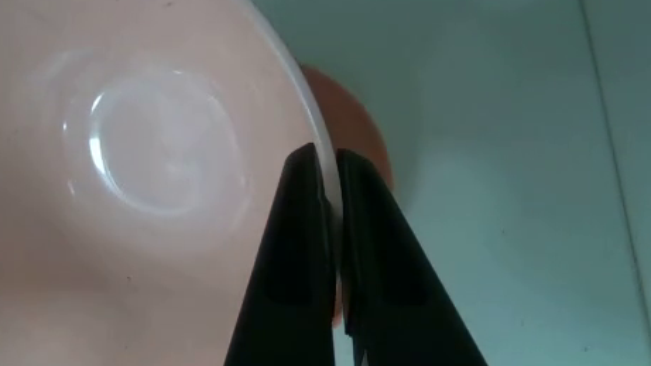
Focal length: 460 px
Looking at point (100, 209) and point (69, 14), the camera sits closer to point (69, 14).
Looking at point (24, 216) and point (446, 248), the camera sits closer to point (24, 216).
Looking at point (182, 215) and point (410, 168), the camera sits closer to point (182, 215).
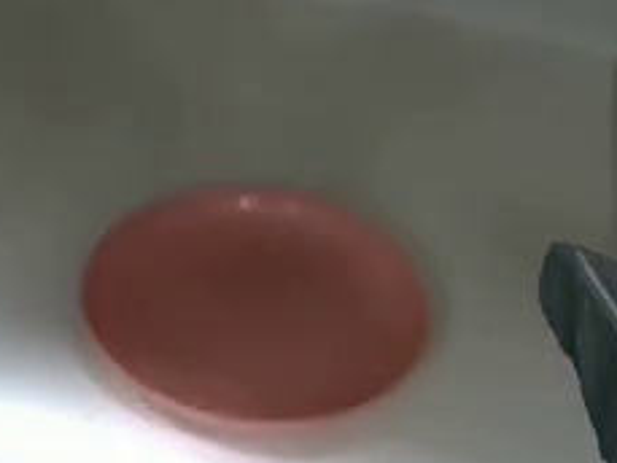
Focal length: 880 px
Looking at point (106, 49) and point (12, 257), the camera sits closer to point (12, 257).
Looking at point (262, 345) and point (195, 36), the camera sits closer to point (262, 345).
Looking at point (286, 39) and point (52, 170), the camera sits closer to point (52, 170).
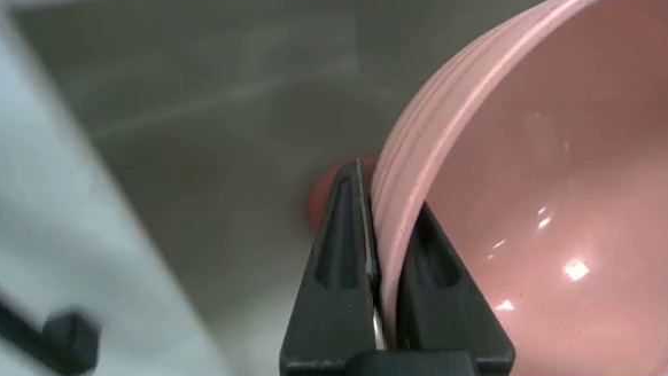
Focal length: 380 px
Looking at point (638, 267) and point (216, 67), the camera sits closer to point (638, 267).
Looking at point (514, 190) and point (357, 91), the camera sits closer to point (514, 190).
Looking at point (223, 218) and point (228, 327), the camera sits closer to point (228, 327).
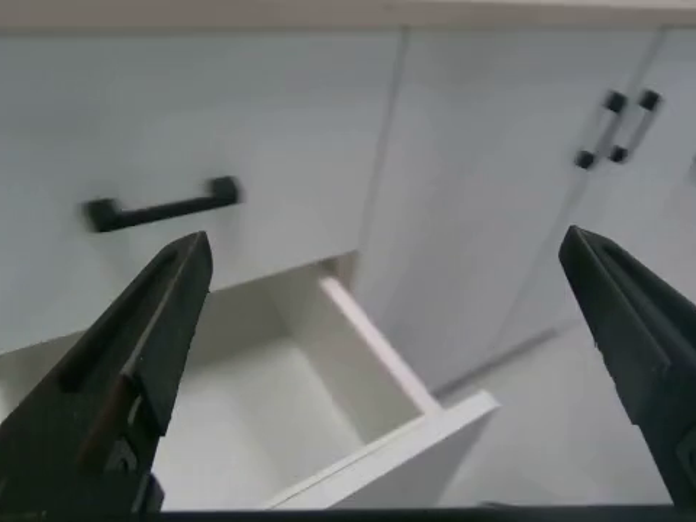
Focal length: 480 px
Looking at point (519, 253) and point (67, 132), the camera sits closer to point (67, 132).
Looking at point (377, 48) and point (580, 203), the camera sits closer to point (377, 48).
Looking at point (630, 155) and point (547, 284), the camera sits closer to point (630, 155).
